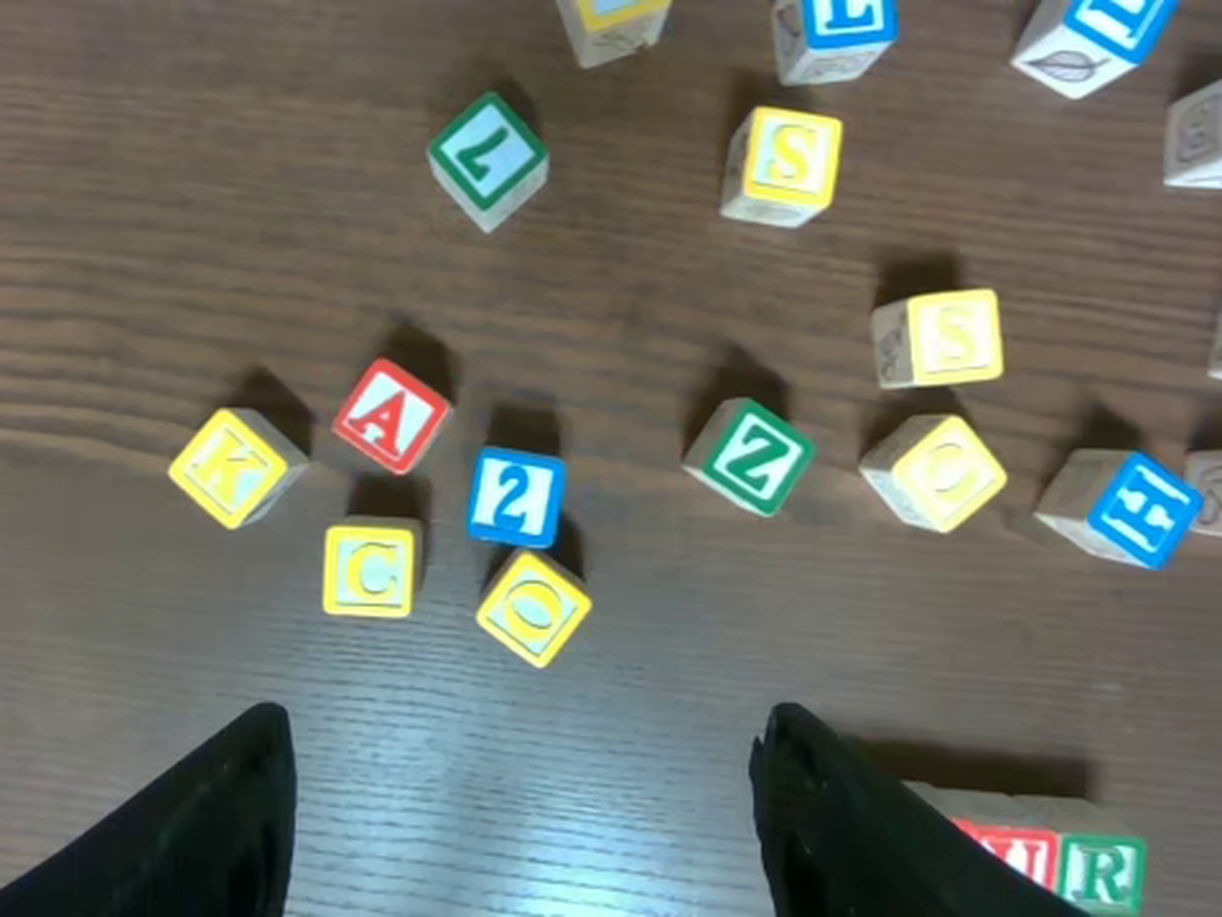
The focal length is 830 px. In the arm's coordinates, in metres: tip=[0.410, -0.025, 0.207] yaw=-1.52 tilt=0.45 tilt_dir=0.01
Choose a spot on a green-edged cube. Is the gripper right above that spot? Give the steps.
Green-edged cube: pixel (752, 454)
Where the gripper would land: (503, 545)
Error right in the picture ≈ 0.083 m
Error up in the picture ≈ 0.035 m
Picture right, in the arm's axes = (cos(yaw), sin(yaw)) = (cos(-1.52), sin(-1.52)) = (0.051, -0.999)
Picture up, in the arm's axes = (-sin(yaw), cos(yaw)) = (0.999, 0.051)
Move = error right · picture right + error up · picture up = 0.083 · (0.051, -0.999) + 0.035 · (0.999, 0.051) = (0.039, -0.081) m
Goal = tip + move = (0.410, -0.025) + (0.039, -0.081) = (0.449, -0.106) m
Length of the move = √(0.039² + (-0.081)²) = 0.090 m
Lined up (within 0.02 m)? 0.090 ≥ 0.02, so no
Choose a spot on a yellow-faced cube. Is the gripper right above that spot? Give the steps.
Yellow-faced cube: pixel (538, 607)
Where the gripper would land: (503, 545)
Error right in the picture ≈ 0.012 m
Error up in the picture ≈ -0.018 m
Picture right, in the arm's axes = (cos(yaw), sin(yaw)) = (cos(-1.52), sin(-1.52)) = (0.051, -0.999)
Picture up, in the arm's axes = (-sin(yaw), cos(yaw)) = (0.999, 0.051)
Move = error right · picture right + error up · picture up = 0.012 · (0.051, -0.999) + (-0.018) · (0.999, 0.051) = (-0.017, -0.013) m
Goal = tip + move = (0.410, -0.025) + (-0.017, -0.013) = (0.393, -0.038) m
Length of the move = √((-0.017)² + (-0.013)²) = 0.021 m
Lined up (within 0.02 m)? 0.021 ≥ 0.02, so no
